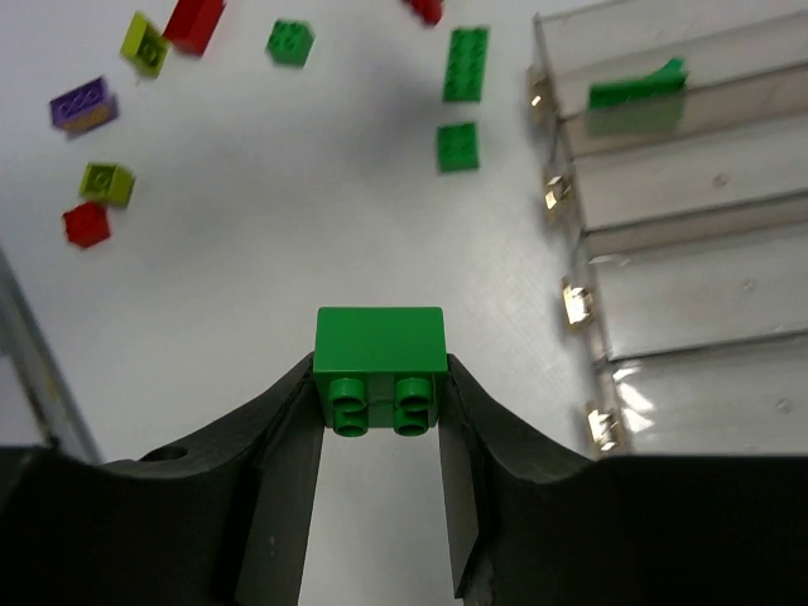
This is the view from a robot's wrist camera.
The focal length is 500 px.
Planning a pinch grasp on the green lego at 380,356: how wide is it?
Around 3.3cm
